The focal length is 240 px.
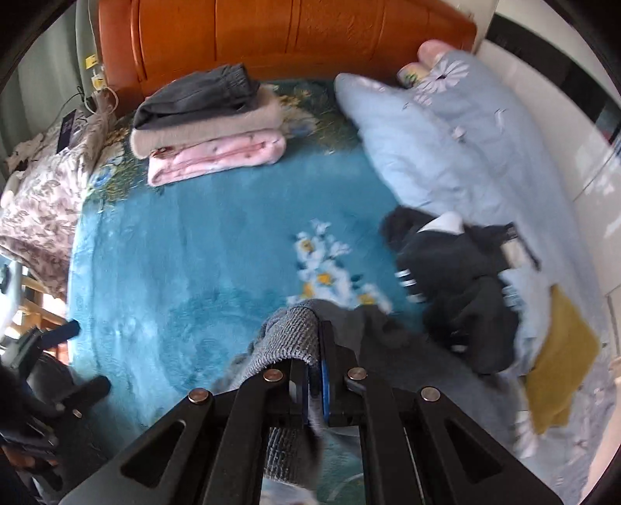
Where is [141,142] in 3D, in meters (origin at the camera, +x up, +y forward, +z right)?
(0.230, 0.315, -0.311)

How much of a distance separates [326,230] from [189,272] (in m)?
0.23

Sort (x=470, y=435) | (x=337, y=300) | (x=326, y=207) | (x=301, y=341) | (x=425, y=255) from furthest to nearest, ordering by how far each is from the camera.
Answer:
(x=326, y=207), (x=337, y=300), (x=425, y=255), (x=301, y=341), (x=470, y=435)

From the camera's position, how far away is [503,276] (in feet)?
0.88

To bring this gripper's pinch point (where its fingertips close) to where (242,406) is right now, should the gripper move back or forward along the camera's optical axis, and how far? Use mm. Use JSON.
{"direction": "back", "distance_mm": 68}

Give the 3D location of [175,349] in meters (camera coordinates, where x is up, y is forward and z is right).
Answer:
(-0.111, 0.270, -0.180)

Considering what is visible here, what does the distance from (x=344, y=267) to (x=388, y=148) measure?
27.1 centimetres

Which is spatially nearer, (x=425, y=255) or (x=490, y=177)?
(x=425, y=255)

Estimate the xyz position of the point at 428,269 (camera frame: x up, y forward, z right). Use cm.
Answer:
(-0.2, 26.3, 14.2)

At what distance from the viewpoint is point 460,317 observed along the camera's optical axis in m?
0.24

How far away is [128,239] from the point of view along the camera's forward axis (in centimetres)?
34.2

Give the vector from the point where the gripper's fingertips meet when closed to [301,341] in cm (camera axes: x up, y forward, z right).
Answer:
(0.5, -3.0, -0.5)

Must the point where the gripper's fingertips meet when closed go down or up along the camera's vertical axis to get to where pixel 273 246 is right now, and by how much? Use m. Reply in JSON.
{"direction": "up", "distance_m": 0.068}

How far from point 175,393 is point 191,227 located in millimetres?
265

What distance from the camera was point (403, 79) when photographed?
717 mm

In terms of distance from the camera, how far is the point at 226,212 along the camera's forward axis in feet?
1.27

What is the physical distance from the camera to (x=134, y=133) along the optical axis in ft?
1.00

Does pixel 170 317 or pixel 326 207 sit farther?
pixel 326 207

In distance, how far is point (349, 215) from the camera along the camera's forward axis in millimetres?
409

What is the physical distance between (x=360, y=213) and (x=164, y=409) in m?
0.44

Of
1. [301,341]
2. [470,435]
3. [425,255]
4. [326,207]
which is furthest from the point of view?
[326,207]

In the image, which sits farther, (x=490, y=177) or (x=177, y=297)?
(x=490, y=177)

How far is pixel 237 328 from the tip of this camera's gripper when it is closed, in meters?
0.20

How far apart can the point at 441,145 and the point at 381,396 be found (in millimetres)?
484

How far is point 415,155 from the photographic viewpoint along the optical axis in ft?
1.30

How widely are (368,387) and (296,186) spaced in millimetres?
410

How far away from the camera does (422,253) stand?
275 mm
